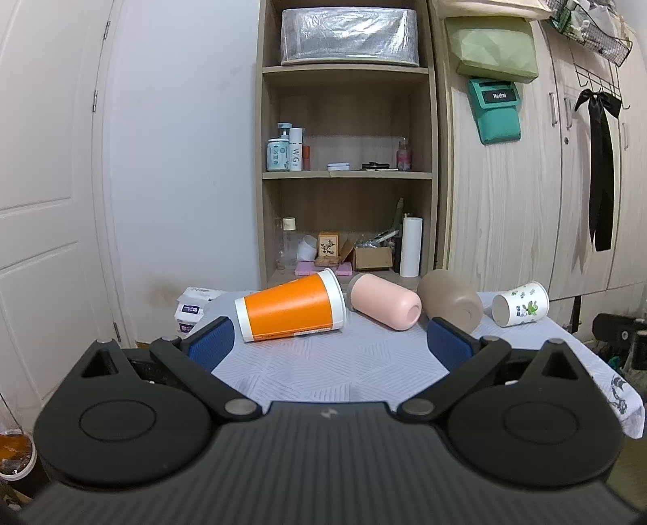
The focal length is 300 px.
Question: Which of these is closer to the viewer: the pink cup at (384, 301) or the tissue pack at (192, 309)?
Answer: The closer one is the pink cup.

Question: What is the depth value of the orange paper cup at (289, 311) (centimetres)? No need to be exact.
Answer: Depth: 38 centimetres.

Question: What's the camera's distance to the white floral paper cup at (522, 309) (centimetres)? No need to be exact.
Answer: Estimated at 39 centimetres.

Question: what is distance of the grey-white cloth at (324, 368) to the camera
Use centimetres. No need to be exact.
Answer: Depth: 34 centimetres.

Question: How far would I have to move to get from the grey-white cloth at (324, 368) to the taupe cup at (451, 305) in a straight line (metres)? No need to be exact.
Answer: About 0.19 metres apart.

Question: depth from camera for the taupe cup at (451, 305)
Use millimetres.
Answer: It's roughly 374 millimetres from the lens.

